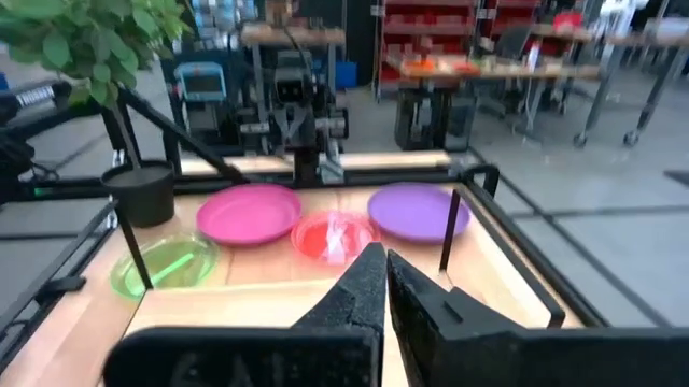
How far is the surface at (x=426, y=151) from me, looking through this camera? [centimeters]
296.7 centimeters
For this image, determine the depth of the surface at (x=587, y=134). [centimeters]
314.9 centimeters
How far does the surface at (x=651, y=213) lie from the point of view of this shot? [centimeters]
216.2 centimeters
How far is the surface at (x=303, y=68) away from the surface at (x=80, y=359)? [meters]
0.480 meters
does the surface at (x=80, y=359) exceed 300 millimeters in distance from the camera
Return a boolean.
true
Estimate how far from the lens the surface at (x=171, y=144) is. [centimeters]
74.6 centimeters
